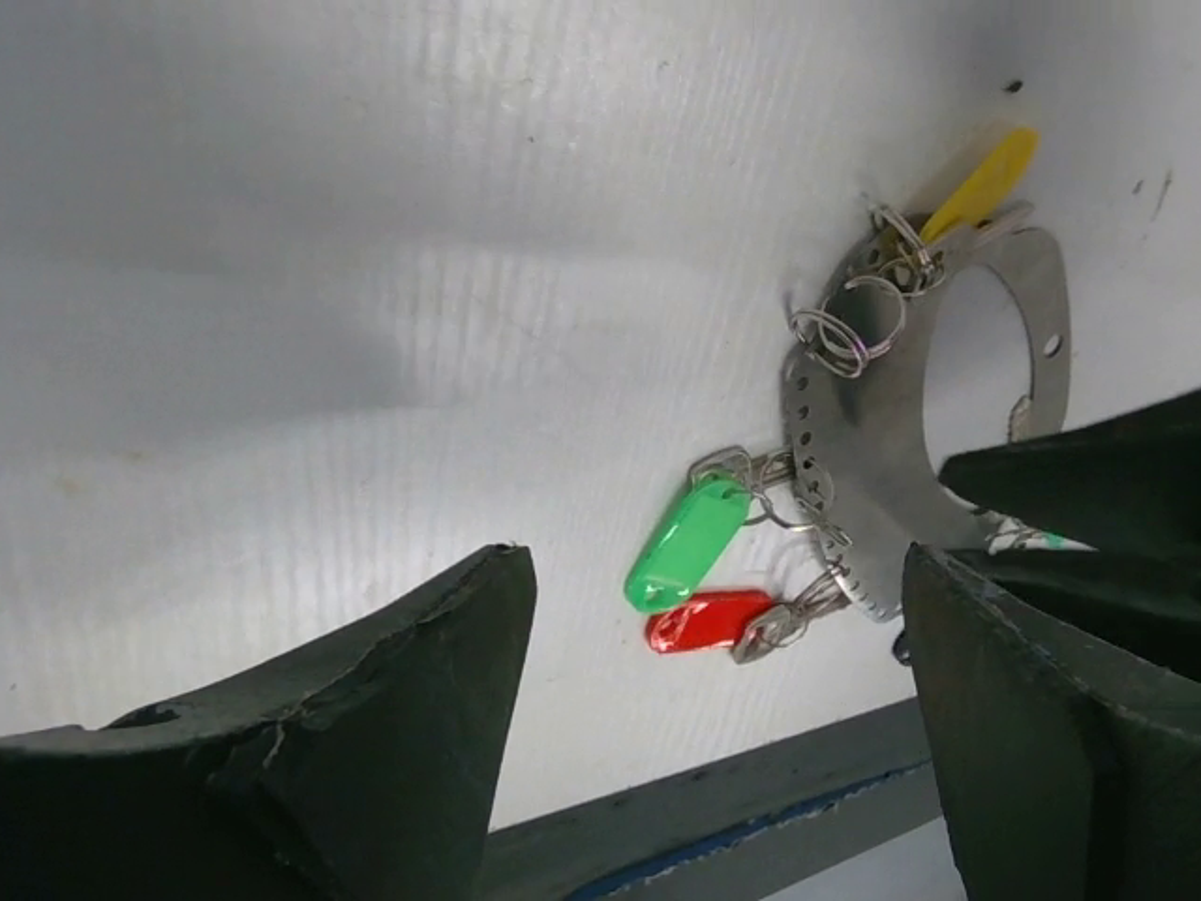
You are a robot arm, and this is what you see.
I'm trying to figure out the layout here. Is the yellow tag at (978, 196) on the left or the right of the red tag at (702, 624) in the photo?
Right
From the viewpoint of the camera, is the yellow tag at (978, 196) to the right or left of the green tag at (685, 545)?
Right
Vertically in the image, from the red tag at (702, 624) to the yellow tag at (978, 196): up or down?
Up
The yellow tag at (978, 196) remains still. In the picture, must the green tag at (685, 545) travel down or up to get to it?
Up
